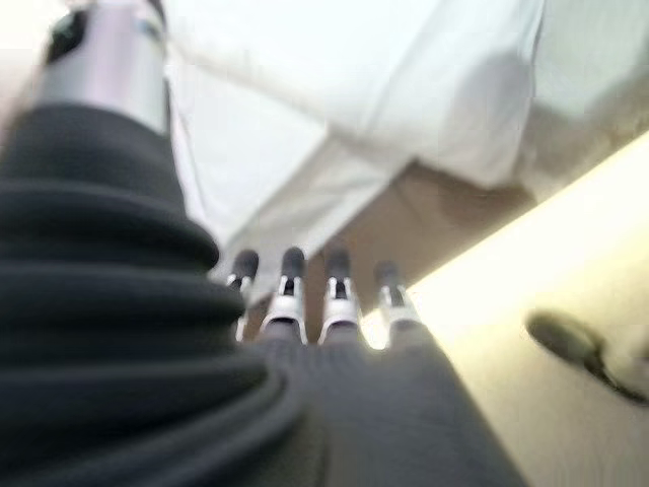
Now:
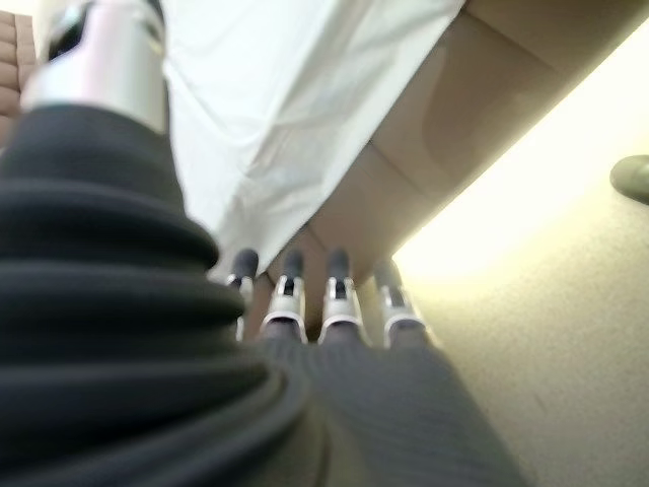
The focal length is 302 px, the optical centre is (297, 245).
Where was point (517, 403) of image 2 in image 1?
out of view
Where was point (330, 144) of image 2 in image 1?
hidden
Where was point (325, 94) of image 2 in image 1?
[291, 232]
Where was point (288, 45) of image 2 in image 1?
[268, 199]
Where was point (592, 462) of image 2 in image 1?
out of view
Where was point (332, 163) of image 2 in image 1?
hidden
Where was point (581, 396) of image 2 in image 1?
out of view
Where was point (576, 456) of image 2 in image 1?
out of view
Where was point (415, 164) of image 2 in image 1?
hidden
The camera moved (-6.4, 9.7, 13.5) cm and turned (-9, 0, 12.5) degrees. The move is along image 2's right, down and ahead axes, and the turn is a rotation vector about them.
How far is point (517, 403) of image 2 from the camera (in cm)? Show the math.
Same point in image 1: out of view, so can't triangulate
Depth by eye ≈ 48.5 cm
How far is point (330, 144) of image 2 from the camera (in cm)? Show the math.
Same point in image 1: hidden, so can't triangulate
Depth by eye ≈ 46.6 cm
